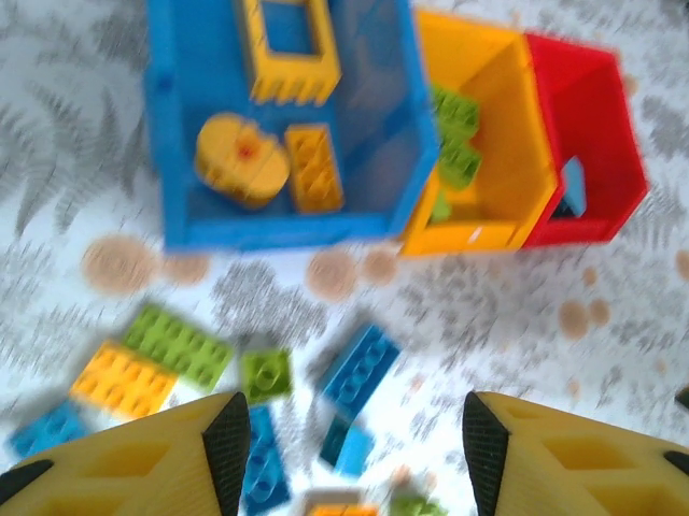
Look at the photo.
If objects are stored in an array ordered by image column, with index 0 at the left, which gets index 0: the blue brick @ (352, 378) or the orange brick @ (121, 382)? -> The orange brick.
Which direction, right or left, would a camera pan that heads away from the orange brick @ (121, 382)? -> Right.
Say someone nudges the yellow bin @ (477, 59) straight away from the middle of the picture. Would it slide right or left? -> Right.
